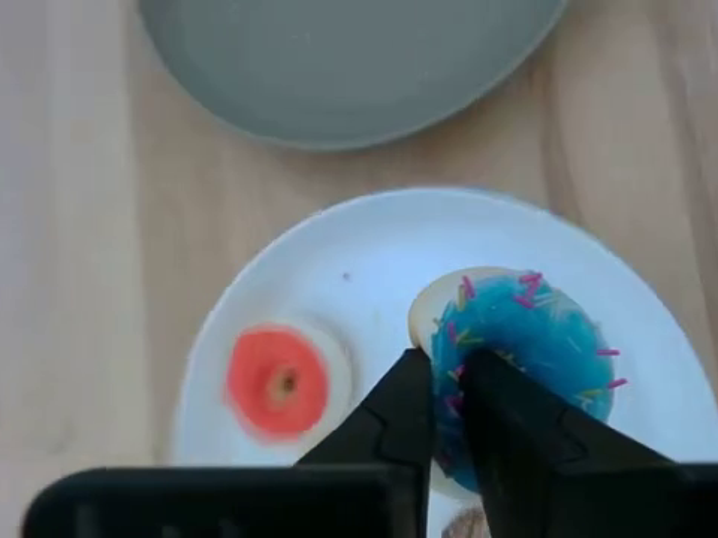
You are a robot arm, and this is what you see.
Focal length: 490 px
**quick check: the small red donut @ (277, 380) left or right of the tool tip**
left

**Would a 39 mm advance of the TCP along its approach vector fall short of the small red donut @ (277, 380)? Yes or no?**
yes

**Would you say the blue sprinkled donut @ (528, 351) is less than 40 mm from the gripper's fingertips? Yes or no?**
yes

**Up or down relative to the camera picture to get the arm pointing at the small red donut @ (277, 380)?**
down

